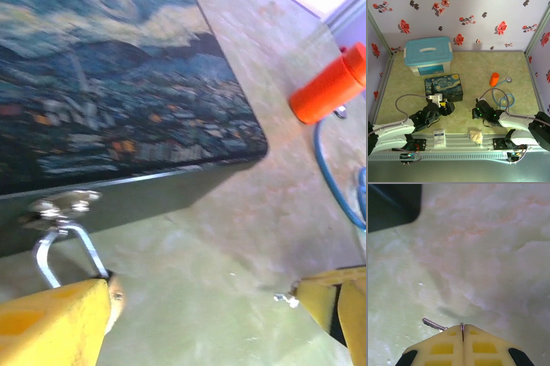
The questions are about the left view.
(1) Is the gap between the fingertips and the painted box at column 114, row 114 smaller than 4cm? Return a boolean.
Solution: false
